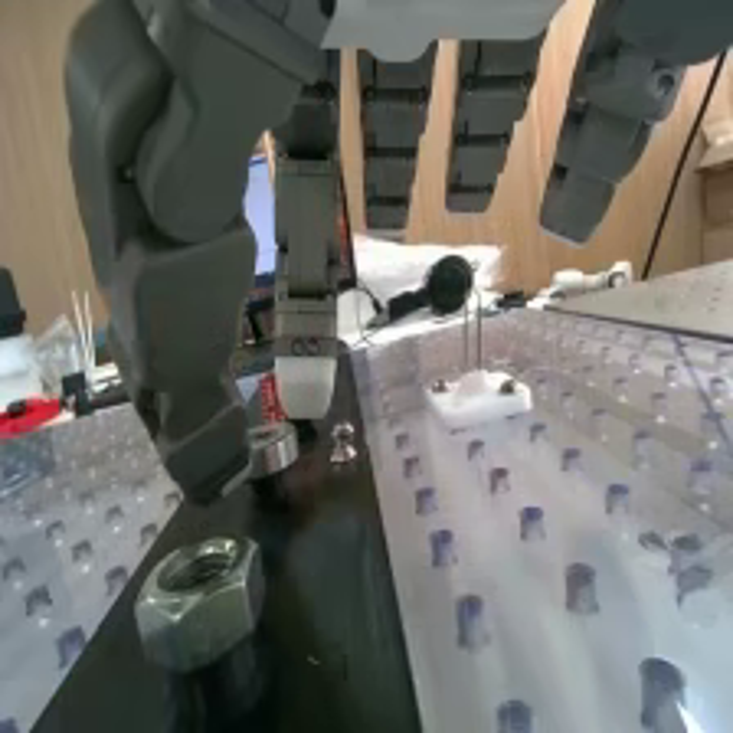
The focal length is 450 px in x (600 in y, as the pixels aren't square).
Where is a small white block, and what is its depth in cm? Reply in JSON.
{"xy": [479, 397], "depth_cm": 19.1}
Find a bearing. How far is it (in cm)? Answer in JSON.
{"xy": [276, 449], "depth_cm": 13.7}
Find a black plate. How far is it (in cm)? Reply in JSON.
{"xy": [322, 629], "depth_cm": 8.6}
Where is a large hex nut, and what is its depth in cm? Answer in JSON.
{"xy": [201, 607], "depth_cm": 6.8}
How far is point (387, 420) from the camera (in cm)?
21.7
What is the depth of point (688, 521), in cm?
10.4
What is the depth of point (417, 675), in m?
0.083
